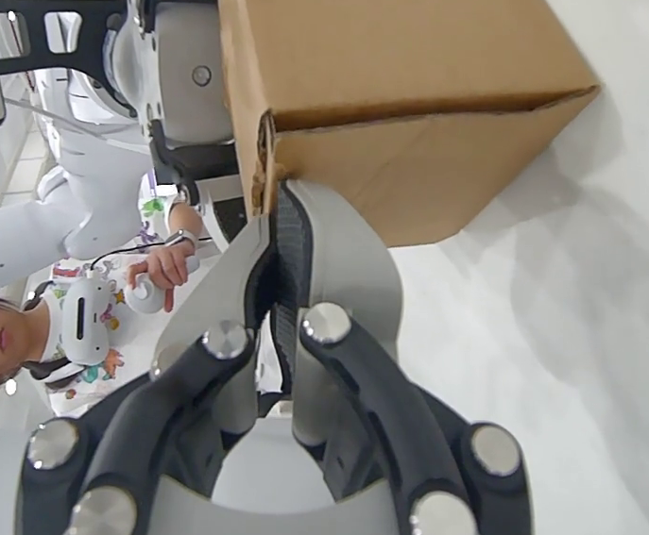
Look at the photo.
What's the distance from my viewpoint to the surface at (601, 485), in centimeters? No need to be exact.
13 cm or so.
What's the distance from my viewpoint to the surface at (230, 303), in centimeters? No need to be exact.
10 cm or so.
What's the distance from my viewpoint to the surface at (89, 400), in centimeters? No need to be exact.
84 cm or so.
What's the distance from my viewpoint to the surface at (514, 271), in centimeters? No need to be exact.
15 cm or so.
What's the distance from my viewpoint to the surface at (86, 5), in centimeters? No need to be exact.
20 cm or so.
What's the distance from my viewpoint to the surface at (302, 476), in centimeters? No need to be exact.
46 cm or so.
